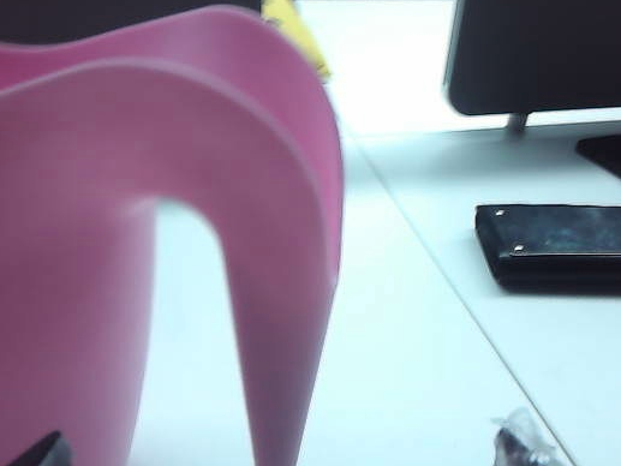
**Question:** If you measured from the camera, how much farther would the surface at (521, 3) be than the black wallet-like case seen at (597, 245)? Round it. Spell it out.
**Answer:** Six inches

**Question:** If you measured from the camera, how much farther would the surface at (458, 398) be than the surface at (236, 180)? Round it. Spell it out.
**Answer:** Seven inches

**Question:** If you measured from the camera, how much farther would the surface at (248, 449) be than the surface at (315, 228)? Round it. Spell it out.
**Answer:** Six inches

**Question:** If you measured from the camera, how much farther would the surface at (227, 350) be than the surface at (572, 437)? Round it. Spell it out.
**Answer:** Two inches

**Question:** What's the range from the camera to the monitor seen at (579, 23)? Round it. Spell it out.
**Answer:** Twenty-two inches

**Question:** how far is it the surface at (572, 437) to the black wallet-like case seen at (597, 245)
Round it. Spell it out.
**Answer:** Six inches

